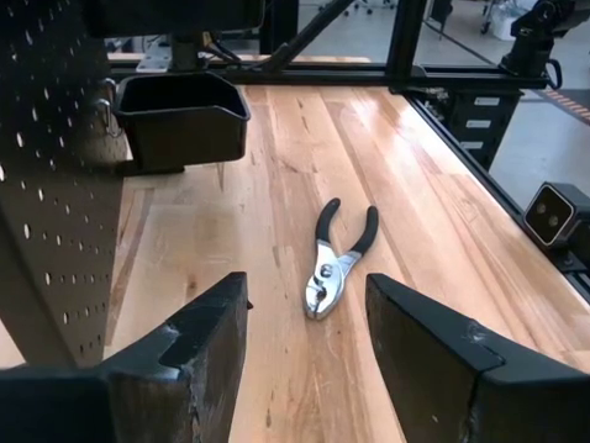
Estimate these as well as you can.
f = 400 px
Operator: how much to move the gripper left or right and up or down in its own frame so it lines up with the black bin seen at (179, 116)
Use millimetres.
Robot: Go 86 millimetres to the left and 28 millimetres up.
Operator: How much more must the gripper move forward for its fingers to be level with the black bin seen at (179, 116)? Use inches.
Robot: Around 9.0 inches to go.
